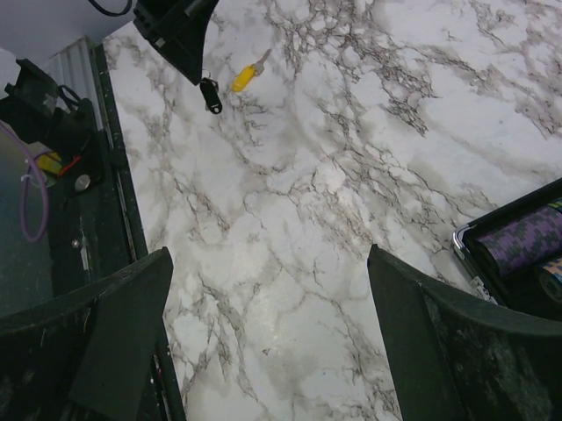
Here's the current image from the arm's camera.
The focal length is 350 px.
Q: How far left or right of the fingertips is the black tag?
A: Left by 0.090 metres.
Q: Tell me the distance from the camera to the black tag.
A: Around 0.460 metres.
